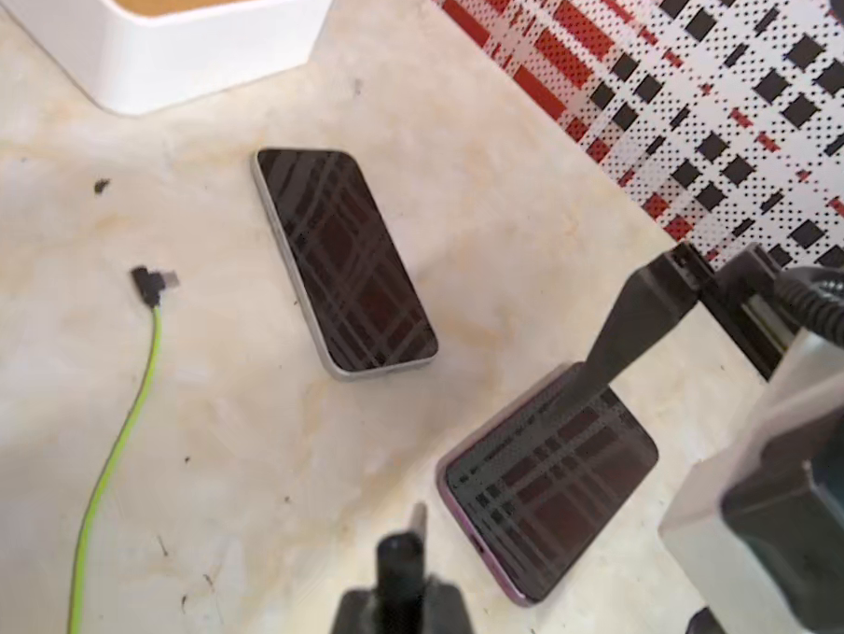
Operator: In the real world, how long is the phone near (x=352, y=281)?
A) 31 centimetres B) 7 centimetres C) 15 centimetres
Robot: C
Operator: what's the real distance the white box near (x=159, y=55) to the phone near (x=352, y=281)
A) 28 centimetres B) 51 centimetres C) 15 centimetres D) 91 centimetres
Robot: C
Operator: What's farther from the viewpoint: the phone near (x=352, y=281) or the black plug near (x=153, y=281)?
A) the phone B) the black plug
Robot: A
